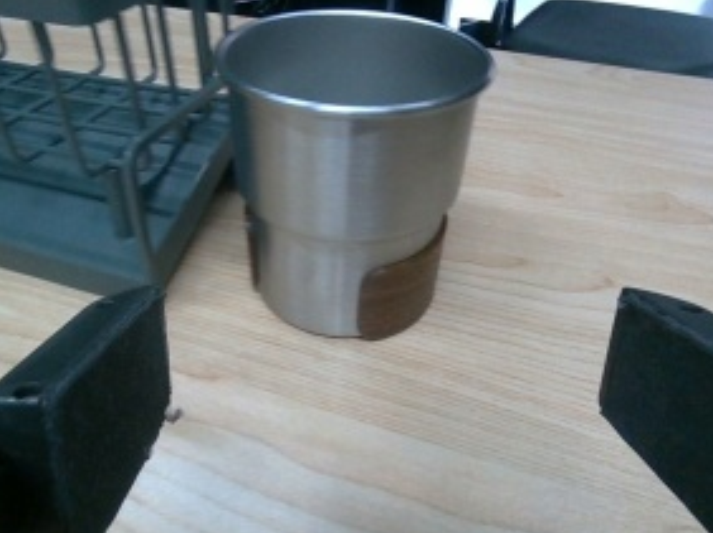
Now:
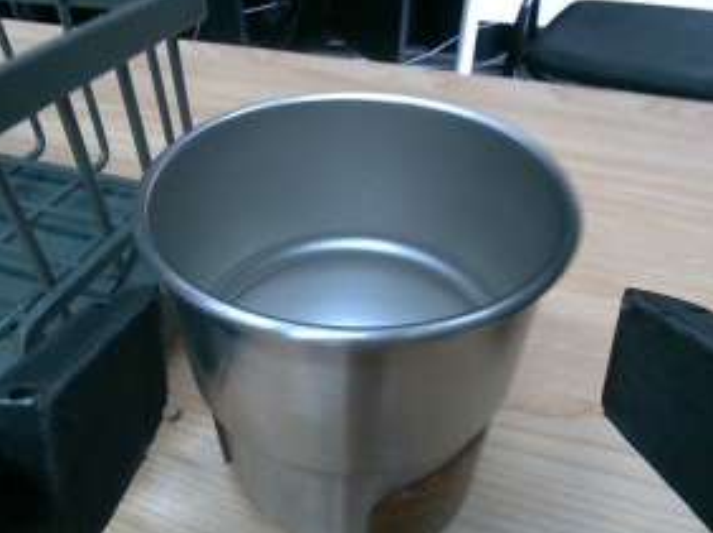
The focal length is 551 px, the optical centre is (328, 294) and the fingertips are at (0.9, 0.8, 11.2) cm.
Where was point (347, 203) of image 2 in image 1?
[345, 79]
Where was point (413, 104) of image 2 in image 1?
[394, 18]
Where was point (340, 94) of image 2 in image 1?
[342, 11]
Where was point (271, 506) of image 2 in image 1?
[290, 298]
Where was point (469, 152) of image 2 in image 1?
[428, 48]
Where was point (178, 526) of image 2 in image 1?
[219, 324]
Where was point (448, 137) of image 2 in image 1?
[415, 40]
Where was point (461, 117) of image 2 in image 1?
[426, 25]
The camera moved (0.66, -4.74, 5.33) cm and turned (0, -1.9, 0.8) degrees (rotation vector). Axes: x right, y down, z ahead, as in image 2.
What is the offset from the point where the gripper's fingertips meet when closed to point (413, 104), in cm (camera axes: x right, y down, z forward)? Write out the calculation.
In image 1: (394, 18)
Lens distortion: small
Corrected for the turn = (394, 18) rotated by (0, 1.9, -0.8) degrees = (409, 16)
Shift in y = 16 - 104 = -88 px
Pixels from centre = 16 - 294 = -278 px
Depth = (focal length * move down - pixels from centre * move ahead) / shift = (551 * (-4.74) - (-278) * 5.33) / (-88) = (-2611.74 - (-1481.74)) / (-88) = -1130 / (-88) = 12.8 cm
Right of the camera = (x - centre x) * depth / focal length = (413 - 328) * 12.8 / 551 = 2.0 cm
Down from the camera = (y - centre y) * depth / focal length = (104 - 294) * 12.8 / 551 = -4.4 cm
From the fingertips = (right, down, depth) - fingertips = (2.0, -4.4, 12.8) - (0.9, 0.8, 11.2) = (1.1, -5.2, 1.6) cm
Between the fingers? no
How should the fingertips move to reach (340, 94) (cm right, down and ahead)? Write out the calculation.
In image 1: (342, 11)
Lens distortion: small
Corrected for the turn = (342, 11) rotated by (0, 1.9, -0.8) degrees = (356, 10)
Shift in y = 10 - 94 = -84 px
Pixels from centre = 10 - 294 = -284 px
Depth = (focal length * move down - pixels from centre * move ahead) / shift = (551 * (-4.74) - (-284) * 5.33) / (-84) = (-2611.74 - (-1513.72)) / (-84) = -1098.02 / (-84) = 13.1 cm
Right of the camera = (x - centre x) * depth / focal length = (340 - 328) * 13.1 / 551 = 0.3 cm
Down from the camera = (y - centre y) * depth / focal length = (94 - 294) * 13.1 / 551 = -4.8 cm
From the fingertips = (right, down, depth) - fingertips = (0.3, -4.8, 13.1) - (0.9, 0.8, 11.2) = (-0.6, -5.6, 1.9) cm
Between the fingers? no
